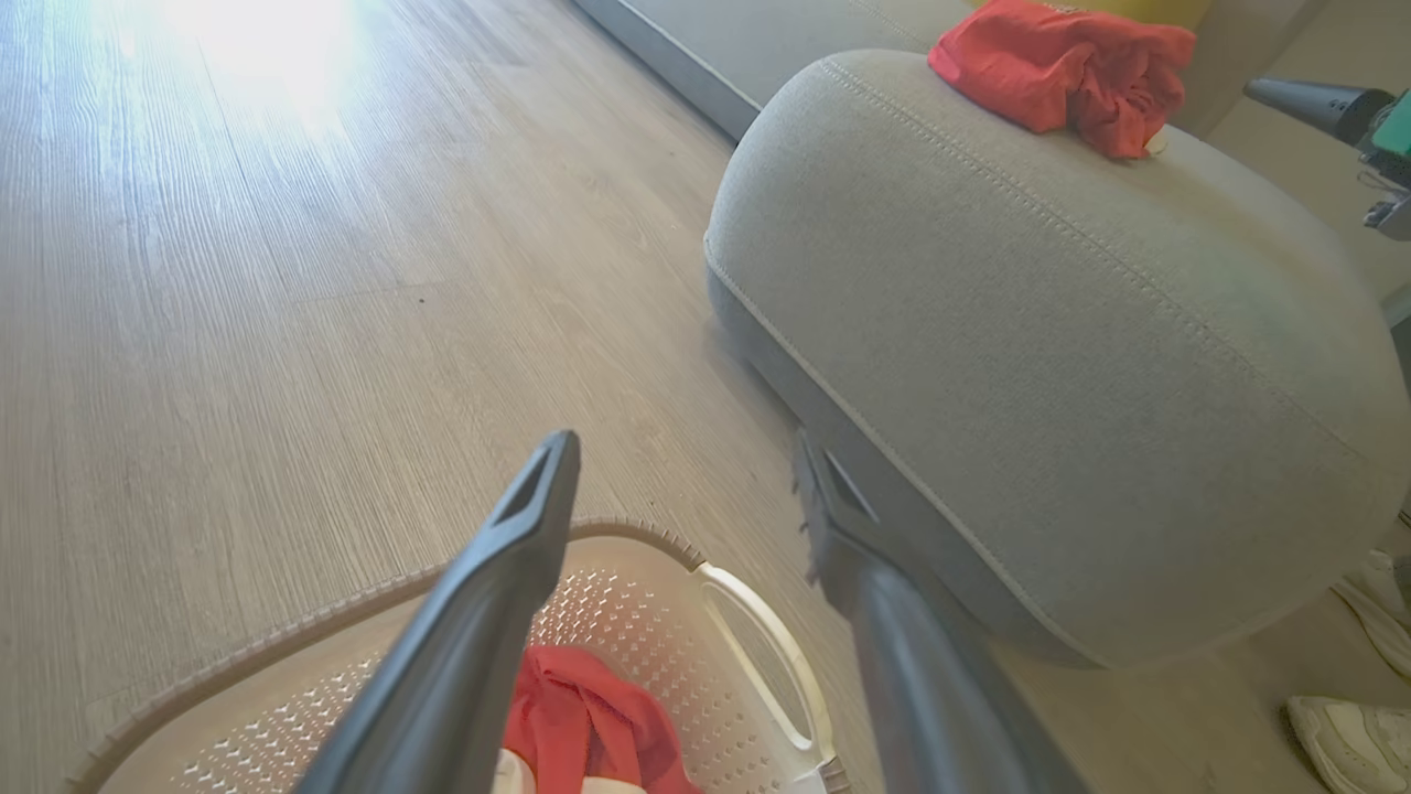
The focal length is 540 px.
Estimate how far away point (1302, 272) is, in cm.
34.8
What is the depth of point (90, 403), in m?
0.406
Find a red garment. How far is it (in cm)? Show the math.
Position in the image: (1055, 67)
Endpoints: (932, 50), (1183, 99)
Span in the image = √((1183 - 932)² + (99 - 50)²) = 256 px
Actual span ≈ 19.0 cm
Depth = focal length × actual span / span in the image = 540 × 19.0 / 256 = 40.1 cm
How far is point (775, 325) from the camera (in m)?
0.543
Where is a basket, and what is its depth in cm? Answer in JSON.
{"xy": [648, 608], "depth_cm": 33.6}
